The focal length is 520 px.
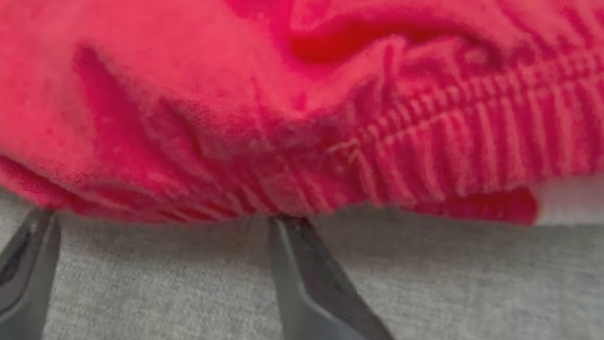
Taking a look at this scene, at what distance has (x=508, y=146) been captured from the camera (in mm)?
83

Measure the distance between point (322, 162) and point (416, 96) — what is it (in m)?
0.016

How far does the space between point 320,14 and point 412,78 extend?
24 mm

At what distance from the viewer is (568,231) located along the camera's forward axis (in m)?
0.118

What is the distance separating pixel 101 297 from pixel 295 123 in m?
0.064

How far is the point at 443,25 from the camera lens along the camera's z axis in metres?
0.082

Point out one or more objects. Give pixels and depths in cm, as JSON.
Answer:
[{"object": "elastic waistband", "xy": [533, 104], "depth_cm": 8.2}]

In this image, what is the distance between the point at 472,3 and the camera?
0.083 m

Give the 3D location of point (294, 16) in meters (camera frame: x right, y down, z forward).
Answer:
(-0.002, -0.028, 0.097)

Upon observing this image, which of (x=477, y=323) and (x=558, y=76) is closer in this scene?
(x=558, y=76)

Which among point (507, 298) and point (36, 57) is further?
point (507, 298)

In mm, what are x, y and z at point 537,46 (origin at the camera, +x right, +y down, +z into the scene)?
(31, -17, 81)

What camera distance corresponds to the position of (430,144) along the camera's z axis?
83mm

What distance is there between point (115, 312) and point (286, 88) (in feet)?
0.208

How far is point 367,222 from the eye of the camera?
0.389 feet

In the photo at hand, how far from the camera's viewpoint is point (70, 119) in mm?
81

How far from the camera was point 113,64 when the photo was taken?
0.074 meters
